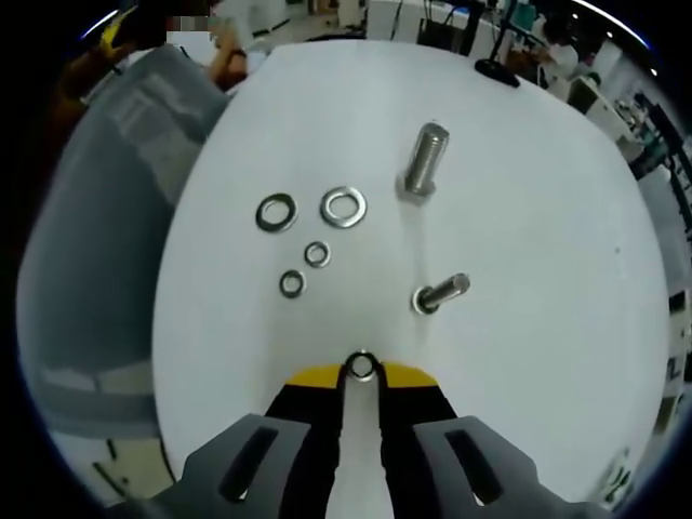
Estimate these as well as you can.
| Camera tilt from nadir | 19° |
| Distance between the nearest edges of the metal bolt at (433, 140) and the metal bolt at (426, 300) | 69 mm |
